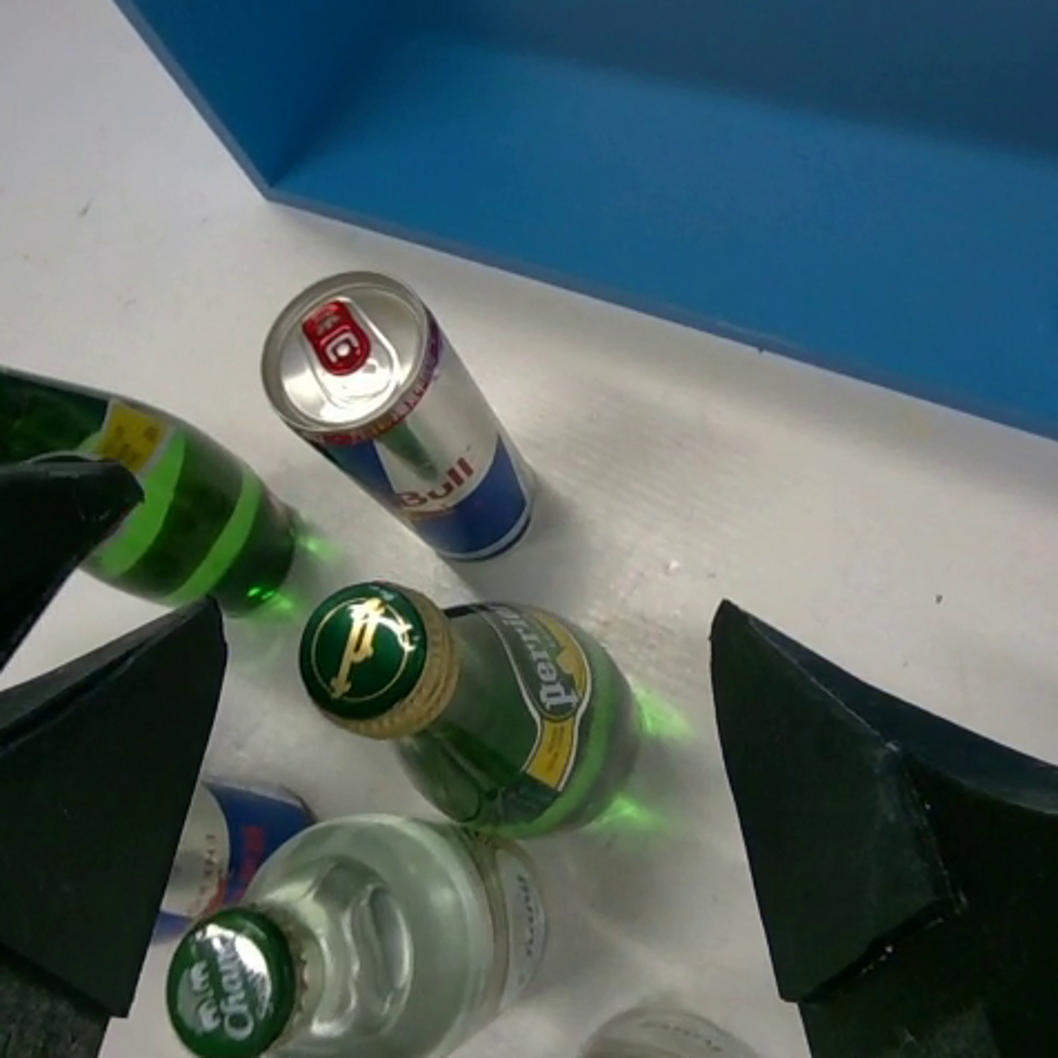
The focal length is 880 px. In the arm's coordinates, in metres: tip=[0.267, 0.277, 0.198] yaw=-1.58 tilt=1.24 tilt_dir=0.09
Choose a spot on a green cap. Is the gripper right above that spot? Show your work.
Green cap: pixel (230, 983)
Where the gripper would land: (551, 689)
Error right in the picture ≈ -0.052 m
Error up in the picture ≈ -0.059 m
Picture right, in the arm's axes = (cos(yaw), sin(yaw)) = (cos(-1.58), sin(-1.58)) = (-0.009, -1.000)
Picture up, in the arm's axes = (-sin(yaw), cos(yaw)) = (1.000, -0.009)
Move = error right · picture right + error up · picture up = -0.052 · (-0.009, -1.000) + (-0.059) · (1.000, -0.009) = (-0.059, 0.053) m
Goal = tip + move = (0.267, 0.277) + (-0.059, 0.053) = (0.208, 0.330) m
Length of the move = √((-0.059)² + 0.053²) = 0.079 m
Lined up (within 0.02 m)? 0.079 ≥ 0.02, so no
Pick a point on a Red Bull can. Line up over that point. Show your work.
Red Bull can: pixel (398, 414)
Where the gripper would land: (551, 689)
Error right in the picture ≈ -0.042 m
Error up in the picture ≈ 0.077 m
Picture right, in the arm's axes = (cos(yaw), sin(yaw)) = (cos(-1.58), sin(-1.58)) = (-0.009, -1.000)
Picture up, in the arm's axes = (-sin(yaw), cos(yaw)) = (1.000, -0.009)
Move = error right · picture right + error up · picture up = -0.042 · (-0.009, -1.000) + 0.077 · (1.000, -0.009) = (0.077, 0.041) m
Goal = tip + move = (0.267, 0.277) + (0.077, 0.041) = (0.344, 0.318) m
Length of the move = √(0.077² + 0.041²) = 0.087 m
Lined up to begin with (within 0.02 m)? 0.087 ≥ 0.02, so no
